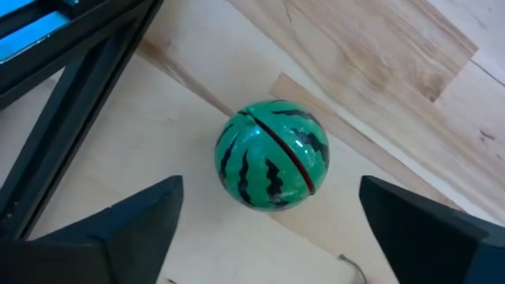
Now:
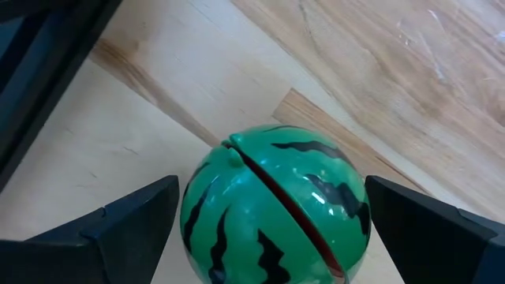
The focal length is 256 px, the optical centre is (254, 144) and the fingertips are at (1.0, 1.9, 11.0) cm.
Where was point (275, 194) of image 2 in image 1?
[274, 139]
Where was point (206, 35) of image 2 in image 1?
[219, 34]
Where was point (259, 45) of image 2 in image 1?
[258, 41]
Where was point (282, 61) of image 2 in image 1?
[274, 52]
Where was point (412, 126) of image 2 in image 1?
[364, 97]
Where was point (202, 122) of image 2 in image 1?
[219, 98]
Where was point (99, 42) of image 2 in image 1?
[142, 41]
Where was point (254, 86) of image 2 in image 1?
[255, 71]
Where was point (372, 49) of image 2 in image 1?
[338, 43]
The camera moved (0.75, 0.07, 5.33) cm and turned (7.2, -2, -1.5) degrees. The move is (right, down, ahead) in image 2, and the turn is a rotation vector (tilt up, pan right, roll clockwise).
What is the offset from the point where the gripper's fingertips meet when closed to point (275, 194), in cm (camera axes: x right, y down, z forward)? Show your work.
Match in image 1: (274, 139)
Lens distortion: small
Without the rotation = (274, 139) rotated by (-7.2, 2, 1.5) degrees = (283, 172)
Parallax in y = 172 - 194 = -22 px
Pixels from centre = 172 - 144 = 28 px
Depth = (focal length · move down - pixels from centre · move ahead) / parallax = (256 · 0.07 - 28 · 5.33) / (-22) = (17.92 - 149.24) / (-22) = -131.32 / (-22) = 6.0 cm
Right of the camera = (x - centre x) · depth / focal length = (275 - 254) · 6.0 / 256 = 0.5 cm
Down from the camera = (y - centre y) · depth / focal length = (194 - 144) · 6.0 / 256 = 1.2 cm
From the fingertips = (right, down, depth) - fingertips = (0.5, 1.2, 6.0) - (1.0, 1.9, 11.0) = (-0.5, -0.7, -5.0) cm
Between the fingers? no
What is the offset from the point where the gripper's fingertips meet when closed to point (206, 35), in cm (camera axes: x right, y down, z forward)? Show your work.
Match in image 1: (219, 34)
Lens distortion: small
Without the rotation = (219, 34) rotated by (-7.2, 2, 1.5) degrees = (232, 70)
Parallax in y = 70 - 35 = 35 px
Pixels from centre = 70 - 144 = -74 px
Depth = (focal length · move down - pixels from centre · move ahead) / parallax = (256 · 0.07 - (-74) · 5.33) / 35 = (17.92 - (-394.42)) / 35 = 412.34 / 35 = 11.8 cm
Right of the camera = (x - centre x) · depth / focal length = (206 - 254) · 11.8 / 256 = -2.2 cm
Down from the camera = (y - centre y) · depth / focal length = (35 - 144) · 11.8 / 256 = -5.0 cm
From the fingertips = (right, down, depth) - fingertips = (-2.2, -5.0, 11.8) - (1.0, 1.9, 11.0) = (-3.2, -6.9, 0.8) cm
Between the fingers? no
